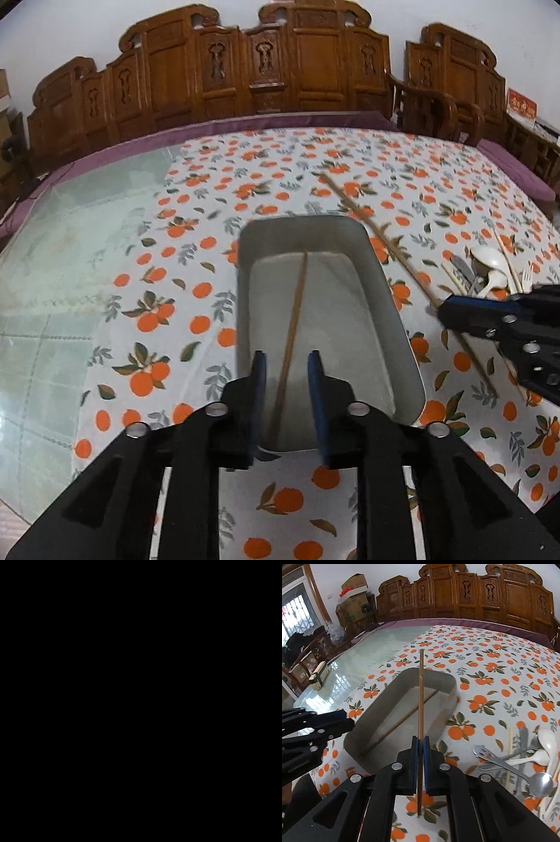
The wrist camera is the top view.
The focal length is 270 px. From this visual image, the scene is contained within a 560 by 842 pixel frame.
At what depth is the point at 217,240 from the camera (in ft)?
1.068

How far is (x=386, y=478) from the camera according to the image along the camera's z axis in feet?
0.158

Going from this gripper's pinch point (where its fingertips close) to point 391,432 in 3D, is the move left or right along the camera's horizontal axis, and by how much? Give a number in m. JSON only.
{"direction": "right", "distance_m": 0.030}

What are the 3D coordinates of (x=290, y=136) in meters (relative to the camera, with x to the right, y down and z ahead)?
(0.021, -0.337, 0.554)

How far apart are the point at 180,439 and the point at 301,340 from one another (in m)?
0.176

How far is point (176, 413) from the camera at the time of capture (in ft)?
0.635

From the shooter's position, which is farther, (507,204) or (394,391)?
(507,204)

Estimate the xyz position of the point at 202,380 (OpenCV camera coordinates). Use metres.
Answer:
(-0.068, 0.087, 0.213)

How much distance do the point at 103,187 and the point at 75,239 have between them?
0.182 m

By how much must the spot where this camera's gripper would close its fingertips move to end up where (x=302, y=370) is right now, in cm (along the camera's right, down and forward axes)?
(1.6, 3.5, 8.5)

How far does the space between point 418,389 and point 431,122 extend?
0.947m

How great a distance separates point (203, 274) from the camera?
0.954 ft

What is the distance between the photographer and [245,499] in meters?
0.146

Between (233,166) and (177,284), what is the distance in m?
0.281

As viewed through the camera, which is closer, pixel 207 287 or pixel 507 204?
pixel 207 287

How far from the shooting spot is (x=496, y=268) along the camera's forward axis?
10.02 inches

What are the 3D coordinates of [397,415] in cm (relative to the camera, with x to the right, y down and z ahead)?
(9.6, 11.0, 18.1)

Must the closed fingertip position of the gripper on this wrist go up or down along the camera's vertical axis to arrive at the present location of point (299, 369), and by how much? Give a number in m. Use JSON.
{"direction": "down", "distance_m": 0.034}

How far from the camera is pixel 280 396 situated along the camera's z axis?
200 millimetres

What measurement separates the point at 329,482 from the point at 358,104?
53.84 inches

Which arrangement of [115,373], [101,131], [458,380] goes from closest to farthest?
[458,380], [115,373], [101,131]

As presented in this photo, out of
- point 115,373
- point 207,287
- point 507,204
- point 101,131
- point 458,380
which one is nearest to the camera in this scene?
point 458,380

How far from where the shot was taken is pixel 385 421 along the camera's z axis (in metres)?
0.070

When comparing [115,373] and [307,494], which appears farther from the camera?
[115,373]

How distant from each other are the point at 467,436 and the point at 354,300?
6.95 inches

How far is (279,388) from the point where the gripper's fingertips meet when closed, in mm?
90

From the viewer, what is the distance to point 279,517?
0.449ft
